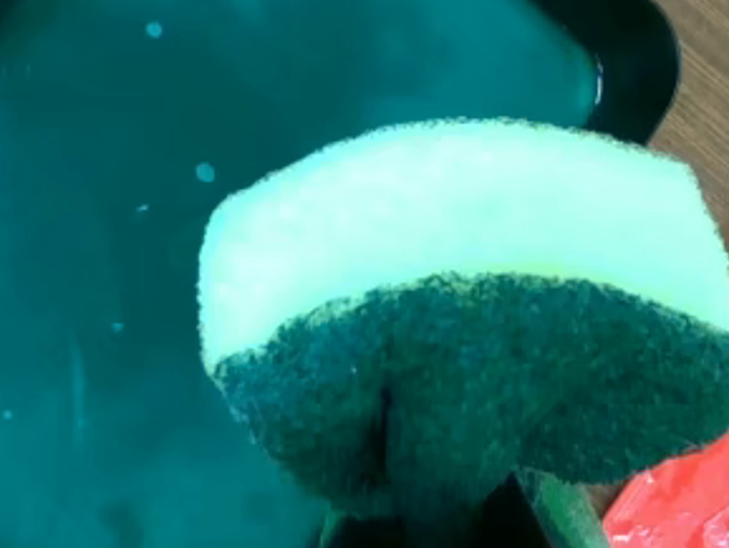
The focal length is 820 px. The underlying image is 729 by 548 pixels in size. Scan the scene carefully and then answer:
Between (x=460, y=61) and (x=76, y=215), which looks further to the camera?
(x=460, y=61)

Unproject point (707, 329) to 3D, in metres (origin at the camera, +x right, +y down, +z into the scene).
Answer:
(0.031, 0.005, 0.072)

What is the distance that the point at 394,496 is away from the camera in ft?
0.282

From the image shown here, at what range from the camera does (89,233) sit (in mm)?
251

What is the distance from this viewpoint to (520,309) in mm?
72

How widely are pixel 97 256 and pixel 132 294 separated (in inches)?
0.60

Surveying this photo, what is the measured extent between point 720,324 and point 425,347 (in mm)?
27

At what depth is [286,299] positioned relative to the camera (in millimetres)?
74

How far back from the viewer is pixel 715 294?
0.240 feet

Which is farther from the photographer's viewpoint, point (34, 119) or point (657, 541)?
point (657, 541)

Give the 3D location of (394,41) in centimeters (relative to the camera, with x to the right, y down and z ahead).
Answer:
(1.0, -7.7, 26.9)

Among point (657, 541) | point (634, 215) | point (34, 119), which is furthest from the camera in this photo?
point (657, 541)

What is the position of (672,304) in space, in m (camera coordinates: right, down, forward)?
(0.028, 0.003, 0.072)

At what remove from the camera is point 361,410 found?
0.266 ft

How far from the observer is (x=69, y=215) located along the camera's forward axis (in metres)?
0.249

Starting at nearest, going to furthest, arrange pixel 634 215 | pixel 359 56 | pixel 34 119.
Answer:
pixel 634 215
pixel 34 119
pixel 359 56

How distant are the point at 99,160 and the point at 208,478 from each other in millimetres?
102

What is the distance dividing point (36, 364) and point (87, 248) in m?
0.036

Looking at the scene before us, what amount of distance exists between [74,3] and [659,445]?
221 millimetres

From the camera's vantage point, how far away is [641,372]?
7.8 centimetres

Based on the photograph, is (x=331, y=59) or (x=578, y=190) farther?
(x=331, y=59)

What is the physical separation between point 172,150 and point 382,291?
0.198 meters

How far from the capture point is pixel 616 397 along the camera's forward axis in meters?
0.082
